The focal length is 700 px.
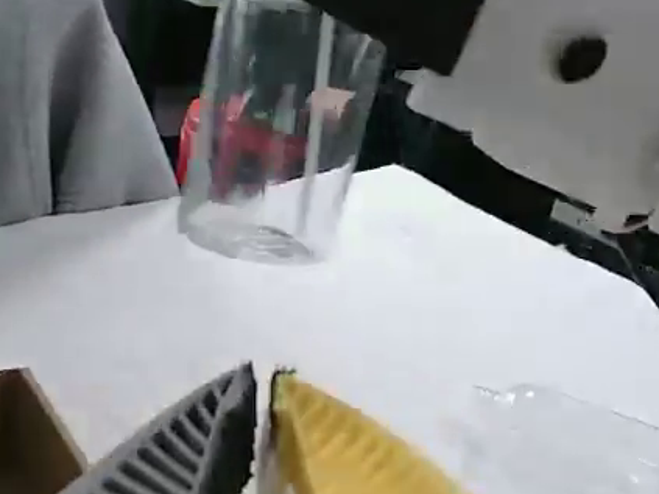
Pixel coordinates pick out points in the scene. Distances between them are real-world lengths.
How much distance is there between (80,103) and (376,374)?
32.5cm

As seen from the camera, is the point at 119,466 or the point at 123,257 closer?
the point at 119,466

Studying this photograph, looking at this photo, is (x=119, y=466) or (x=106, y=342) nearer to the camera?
(x=119, y=466)

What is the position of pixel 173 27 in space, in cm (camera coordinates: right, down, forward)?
(-53.3, -75.2, 238.9)

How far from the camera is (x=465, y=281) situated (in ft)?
1.98

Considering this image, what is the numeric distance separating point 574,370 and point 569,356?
1.7 centimetres

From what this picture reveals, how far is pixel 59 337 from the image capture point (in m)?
0.45

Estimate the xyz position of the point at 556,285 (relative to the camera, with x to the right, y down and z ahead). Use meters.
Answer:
(0.199, 0.034, 0.622)

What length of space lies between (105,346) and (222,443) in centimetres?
36.9

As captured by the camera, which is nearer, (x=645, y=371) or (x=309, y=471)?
(x=309, y=471)

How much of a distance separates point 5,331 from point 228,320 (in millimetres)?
143

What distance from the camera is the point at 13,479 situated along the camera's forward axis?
348 millimetres

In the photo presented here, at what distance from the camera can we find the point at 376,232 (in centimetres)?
65.6

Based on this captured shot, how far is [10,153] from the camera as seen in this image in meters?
0.54

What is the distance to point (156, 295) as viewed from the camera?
509 millimetres

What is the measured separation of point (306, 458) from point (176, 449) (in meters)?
0.02

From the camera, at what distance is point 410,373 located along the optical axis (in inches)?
18.93

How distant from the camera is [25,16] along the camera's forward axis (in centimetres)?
48.8

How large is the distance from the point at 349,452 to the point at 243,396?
0.02 meters

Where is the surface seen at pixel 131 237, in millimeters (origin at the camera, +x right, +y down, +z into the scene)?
(-163, -8, 575)

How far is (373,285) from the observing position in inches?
22.49
